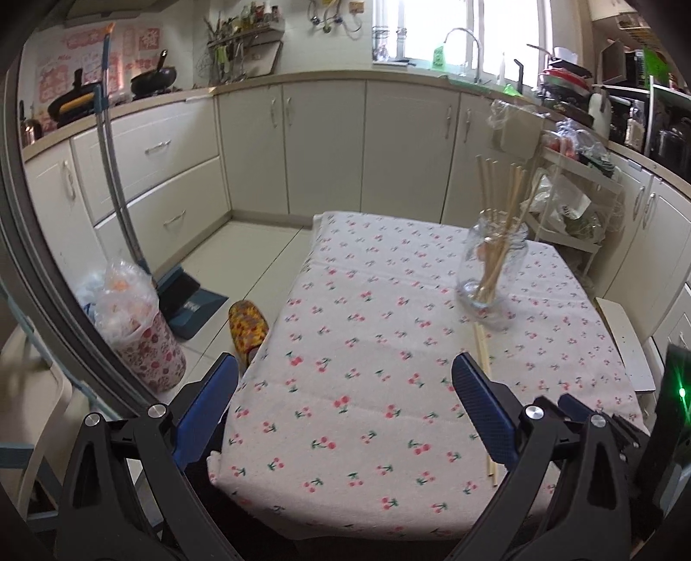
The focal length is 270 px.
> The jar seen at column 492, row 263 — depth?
Approx. 11.4 inches
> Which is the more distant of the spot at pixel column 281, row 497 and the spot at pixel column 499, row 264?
The spot at pixel column 499, row 264
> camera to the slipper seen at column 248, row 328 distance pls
Approx. 27.1 inches
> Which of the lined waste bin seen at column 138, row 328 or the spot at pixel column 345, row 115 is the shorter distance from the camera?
The lined waste bin seen at column 138, row 328
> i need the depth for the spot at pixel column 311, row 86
Approx. 35.1 inches
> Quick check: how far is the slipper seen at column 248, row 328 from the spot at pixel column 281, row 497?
Approx. 22.9 inches
